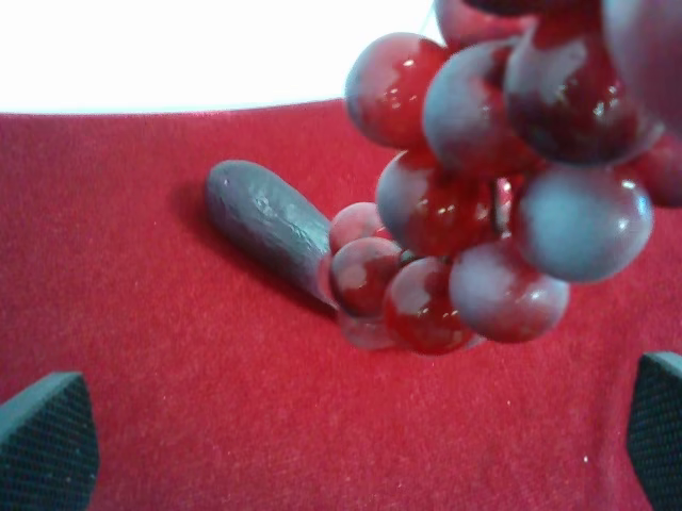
Operator: Which object lies further away from the lens, the spot at pixel x=217, y=202 or the spot at pixel x=236, y=464?
Robot: I think the spot at pixel x=217, y=202.
Operator: Which object lies further away from the lens, the spot at pixel x=87, y=487 or the spot at pixel x=123, y=377?
Robot: I think the spot at pixel x=123, y=377.
Operator: How far apart are the spot at pixel x=217, y=202 and the spot at pixel x=87, y=487 in real space, point to point in mm?
Robot: About 262 mm.
Operator: If you stretched a string from the spot at pixel x=236, y=464 straight to the spot at pixel x=66, y=369, how long would it be in mm?
Robot: 92 mm or so.
Operator: Give the 3D distance separating the spot at pixel x=361, y=398 and the spot at pixel x=123, y=377. Use mm.
Robot: About 121 mm, straight-line.
Operator: How far does the camera sit from the spot at pixel x=361, y=398 in mm?
Robot: Roughly 347 mm.
